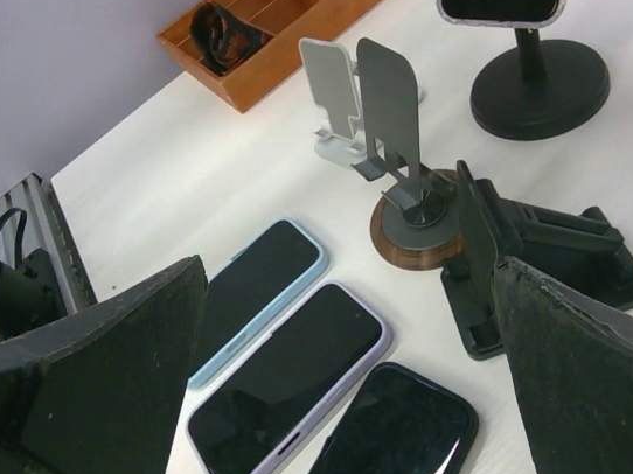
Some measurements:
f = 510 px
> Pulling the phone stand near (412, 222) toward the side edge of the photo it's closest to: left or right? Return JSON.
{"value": "right"}
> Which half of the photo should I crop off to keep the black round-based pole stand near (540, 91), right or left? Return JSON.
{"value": "left"}
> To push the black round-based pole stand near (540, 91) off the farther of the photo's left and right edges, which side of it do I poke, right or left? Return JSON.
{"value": "right"}
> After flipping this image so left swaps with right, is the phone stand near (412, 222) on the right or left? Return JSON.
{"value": "left"}
